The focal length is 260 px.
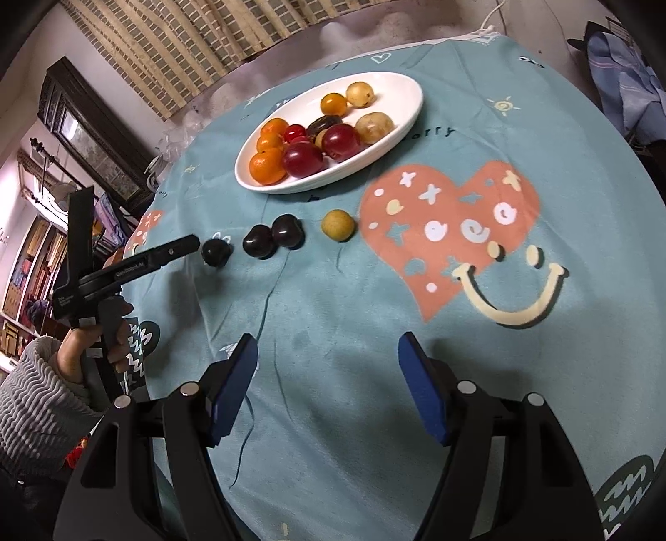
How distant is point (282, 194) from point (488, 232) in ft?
0.69

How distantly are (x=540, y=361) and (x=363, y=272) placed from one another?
5.43 inches

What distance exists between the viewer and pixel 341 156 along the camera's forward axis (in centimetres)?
23.2

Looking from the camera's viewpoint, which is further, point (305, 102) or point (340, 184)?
point (305, 102)

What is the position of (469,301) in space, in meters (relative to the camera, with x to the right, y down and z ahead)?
(0.086, 0.018, 0.141)

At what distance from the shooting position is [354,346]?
16.4cm

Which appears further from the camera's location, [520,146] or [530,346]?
[520,146]

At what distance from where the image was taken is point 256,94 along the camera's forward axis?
94.9 centimetres

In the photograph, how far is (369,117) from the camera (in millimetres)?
220

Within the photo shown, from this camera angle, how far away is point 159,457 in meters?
0.18

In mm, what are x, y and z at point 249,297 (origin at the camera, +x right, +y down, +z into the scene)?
(-73, 23, 226)

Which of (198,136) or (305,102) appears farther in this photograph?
(198,136)

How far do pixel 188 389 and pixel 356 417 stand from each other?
0.350ft

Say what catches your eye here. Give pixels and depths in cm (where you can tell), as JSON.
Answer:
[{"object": "yellow fruit", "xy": [338, 225], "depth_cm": 19.8}, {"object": "grey ribbed sleeve", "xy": [42, 375]}]

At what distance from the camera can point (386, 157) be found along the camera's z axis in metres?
0.23

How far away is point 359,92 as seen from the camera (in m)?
0.27

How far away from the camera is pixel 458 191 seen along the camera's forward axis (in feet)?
0.58

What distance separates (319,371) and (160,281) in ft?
1.00
